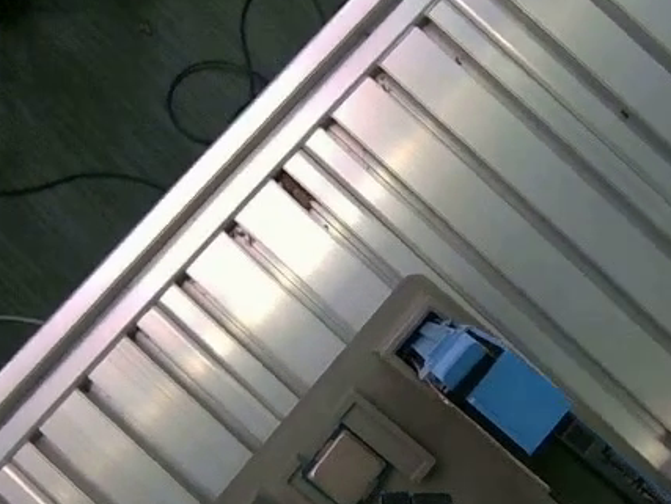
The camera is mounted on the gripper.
Input: what is distance of pixel <190, 135> to the camera
(A) 1.22 meters (B) 4.67 meters (C) 2.39 meters (D) 9.15 meters
Output: A
Input: what is distance of pixel <146, 142> to the camera
(A) 1.22 meters (B) 1.90 meters
Output: A
Input: what is distance of pixel <21, 153> to the camera
(A) 0.23 meters (B) 1.23 meters (C) 0.71 meters (D) 0.41 meters
Output: B
